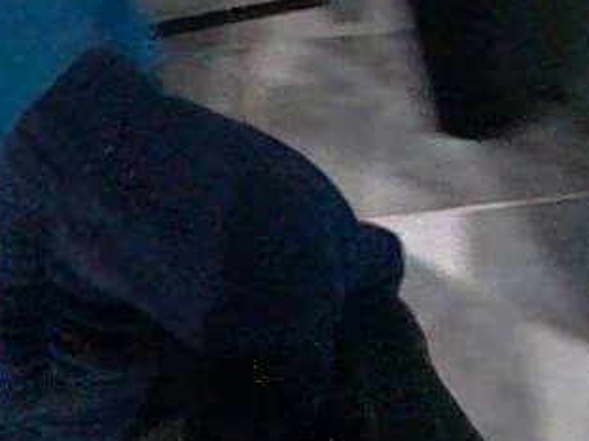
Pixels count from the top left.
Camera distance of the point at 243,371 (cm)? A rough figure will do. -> 7 cm
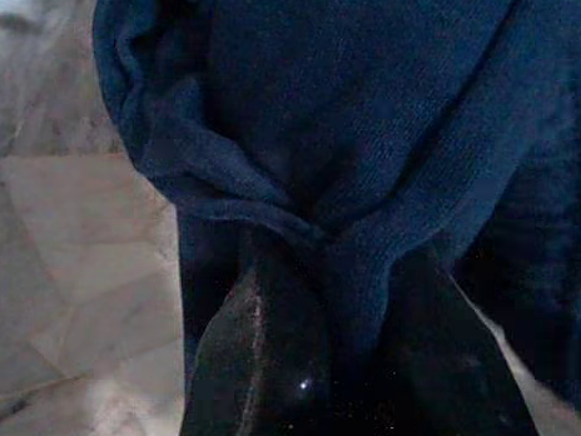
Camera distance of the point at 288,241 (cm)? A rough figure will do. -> 7 cm
